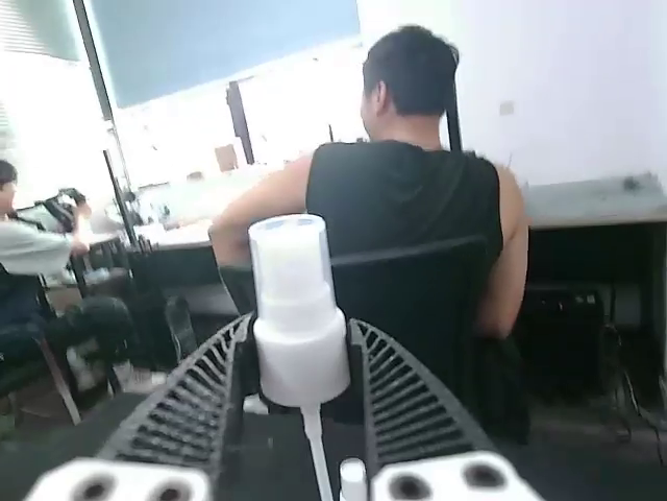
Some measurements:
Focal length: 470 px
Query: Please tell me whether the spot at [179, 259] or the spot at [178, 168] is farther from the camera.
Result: The spot at [178, 168]
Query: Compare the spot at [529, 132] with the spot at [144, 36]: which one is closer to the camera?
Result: The spot at [529, 132]
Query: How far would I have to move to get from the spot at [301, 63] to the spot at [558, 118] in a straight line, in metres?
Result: 0.95 m
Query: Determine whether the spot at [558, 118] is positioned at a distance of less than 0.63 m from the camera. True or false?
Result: False
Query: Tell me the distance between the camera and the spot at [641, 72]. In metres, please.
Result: 1.32 m
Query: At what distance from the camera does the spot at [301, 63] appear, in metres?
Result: 1.84 m
